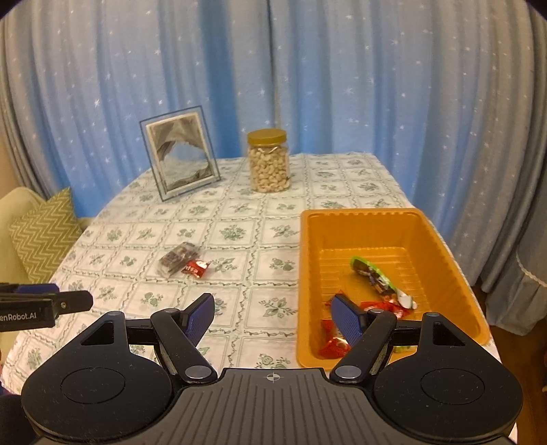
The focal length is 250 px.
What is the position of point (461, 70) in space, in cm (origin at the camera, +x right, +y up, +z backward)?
(65.3, 57.6, -55.9)

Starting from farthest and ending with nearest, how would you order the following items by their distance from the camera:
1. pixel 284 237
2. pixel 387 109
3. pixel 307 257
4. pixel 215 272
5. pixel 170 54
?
pixel 387 109, pixel 170 54, pixel 284 237, pixel 215 272, pixel 307 257

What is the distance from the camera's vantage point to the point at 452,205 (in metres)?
0.992

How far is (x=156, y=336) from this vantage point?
0.251ft

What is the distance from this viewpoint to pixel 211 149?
2.140 feet

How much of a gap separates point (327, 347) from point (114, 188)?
113.7cm

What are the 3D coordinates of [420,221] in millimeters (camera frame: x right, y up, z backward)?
(244, 25, -373)

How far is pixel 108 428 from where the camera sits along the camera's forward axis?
3.2cm

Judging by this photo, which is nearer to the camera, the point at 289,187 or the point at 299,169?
the point at 289,187

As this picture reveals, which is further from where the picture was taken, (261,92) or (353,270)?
(261,92)

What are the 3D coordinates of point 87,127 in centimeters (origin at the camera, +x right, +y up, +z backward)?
(-83.9, 49.7, -85.6)

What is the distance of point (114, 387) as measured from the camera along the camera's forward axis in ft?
0.145

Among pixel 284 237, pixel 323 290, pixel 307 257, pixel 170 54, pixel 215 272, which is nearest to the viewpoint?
pixel 307 257

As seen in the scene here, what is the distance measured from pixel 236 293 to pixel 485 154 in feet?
3.895

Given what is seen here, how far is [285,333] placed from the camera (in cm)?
31.1

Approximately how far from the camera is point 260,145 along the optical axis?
22.00 inches

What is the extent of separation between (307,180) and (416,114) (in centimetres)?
55.2

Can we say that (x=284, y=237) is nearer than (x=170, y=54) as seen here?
Yes

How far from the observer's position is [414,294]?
1.087ft

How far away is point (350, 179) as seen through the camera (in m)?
0.639

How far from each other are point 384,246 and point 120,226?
1.924 ft

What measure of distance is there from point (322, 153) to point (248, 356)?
77.6cm

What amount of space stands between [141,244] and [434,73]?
1.051 metres
